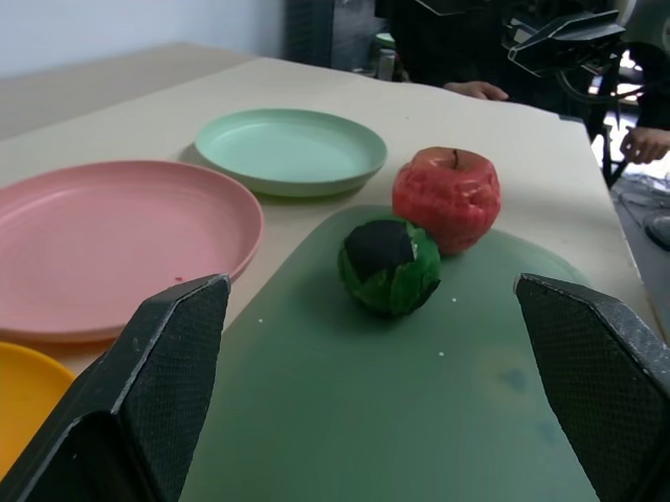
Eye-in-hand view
The spot at pixel column 192, row 416 lies at roughly 0.08 m from the camera.
The spot at pixel column 240, row 233 lies at roughly 0.30 m from the camera.
The spot at pixel column 216, row 341 lies at roughly 0.09 m from the camera.
The spot at pixel column 621, row 259 lies at roughly 0.33 m from the camera.
The spot at pixel column 604, row 352 lies at roughly 0.07 m from the camera.
